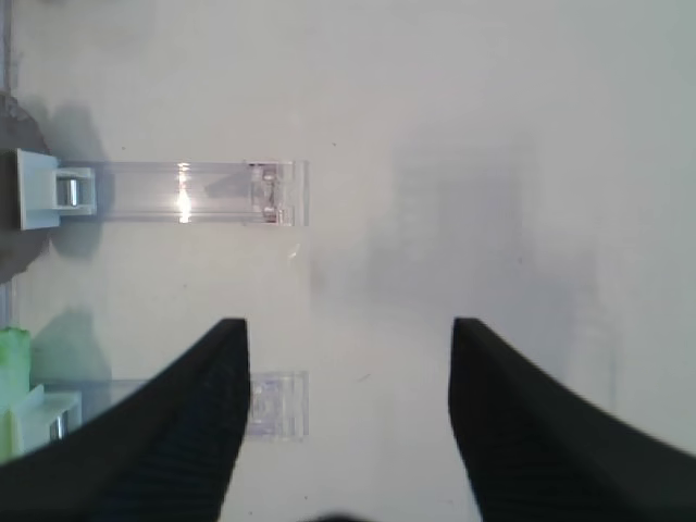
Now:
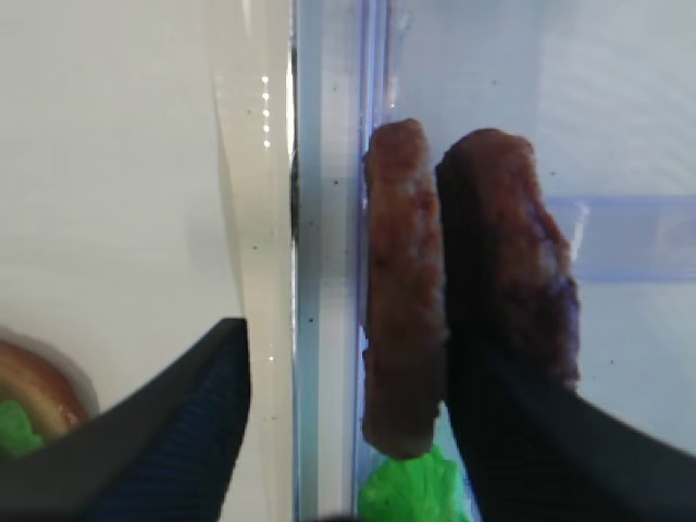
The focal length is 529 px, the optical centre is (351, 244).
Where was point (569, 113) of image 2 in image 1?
[125, 111]
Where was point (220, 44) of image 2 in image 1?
out of view
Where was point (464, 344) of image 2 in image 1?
on the gripper
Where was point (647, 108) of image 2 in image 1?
[176, 108]
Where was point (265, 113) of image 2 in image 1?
out of view
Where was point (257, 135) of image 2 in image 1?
out of view
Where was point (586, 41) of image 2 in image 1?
[130, 69]
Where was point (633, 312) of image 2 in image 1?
[194, 246]
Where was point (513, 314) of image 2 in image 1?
moved
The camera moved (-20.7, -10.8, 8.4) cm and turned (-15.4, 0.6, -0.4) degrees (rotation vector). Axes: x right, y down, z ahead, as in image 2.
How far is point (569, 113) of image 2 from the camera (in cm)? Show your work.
Same point in image 1: (125, 111)
Lens distortion: small
Without the rotation = (125, 111) rotated by (15.4, -0.6, 0.4) degrees = (93, -58)
Parallax in x = 93 - 569 = -476 px
Pixels from centre = 93 - 351 = -258 px
Depth = (focal length * move right - pixels from centre * move ahead) / parallax = (529 * (-20.7) - (-258) * 8.4) / (-476) = (-10950.3 - (-2167.2)) / (-476) = -8783.1 / (-476) = 18.5 cm
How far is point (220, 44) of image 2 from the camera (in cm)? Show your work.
Same point in image 1: out of view, so can't triangulate
Estimated depth ≈ 17.3 cm
